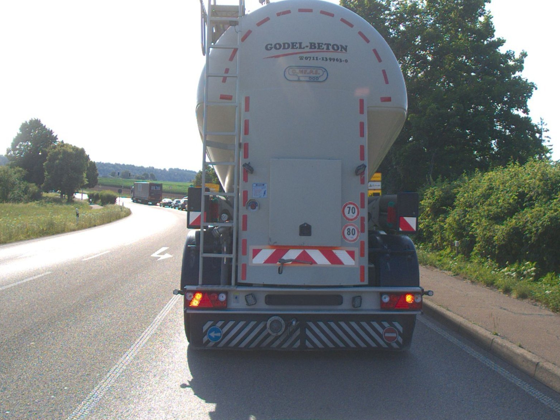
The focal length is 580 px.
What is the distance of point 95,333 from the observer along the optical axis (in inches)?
275

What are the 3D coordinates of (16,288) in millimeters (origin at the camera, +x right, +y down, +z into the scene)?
(-4696, 1327, 10369)

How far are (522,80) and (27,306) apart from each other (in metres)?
23.4

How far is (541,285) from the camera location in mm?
9913

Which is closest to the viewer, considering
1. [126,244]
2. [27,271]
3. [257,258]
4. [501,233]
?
[257,258]

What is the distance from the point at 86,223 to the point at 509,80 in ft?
79.2

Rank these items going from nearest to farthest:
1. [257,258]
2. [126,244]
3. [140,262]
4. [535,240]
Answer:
[257,258]
[535,240]
[140,262]
[126,244]

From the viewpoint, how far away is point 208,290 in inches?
233

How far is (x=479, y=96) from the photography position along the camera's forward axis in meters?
24.5

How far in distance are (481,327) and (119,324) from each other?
453cm

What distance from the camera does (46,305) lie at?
8.68 meters

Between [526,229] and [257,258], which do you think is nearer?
[257,258]

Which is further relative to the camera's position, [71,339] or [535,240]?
[535,240]

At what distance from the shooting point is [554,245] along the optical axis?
10785mm

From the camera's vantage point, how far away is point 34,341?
21.5 feet

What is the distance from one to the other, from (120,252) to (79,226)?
1519 cm

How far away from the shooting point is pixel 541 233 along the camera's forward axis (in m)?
10.7

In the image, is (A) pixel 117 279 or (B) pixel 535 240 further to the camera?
(A) pixel 117 279

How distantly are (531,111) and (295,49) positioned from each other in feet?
72.0

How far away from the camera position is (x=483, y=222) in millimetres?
13206

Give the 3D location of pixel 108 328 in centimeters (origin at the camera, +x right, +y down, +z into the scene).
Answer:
(-212, 140, 723)

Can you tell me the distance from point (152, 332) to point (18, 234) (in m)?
18.5

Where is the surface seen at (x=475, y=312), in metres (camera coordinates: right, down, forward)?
(2.71, 1.36, 8.05)
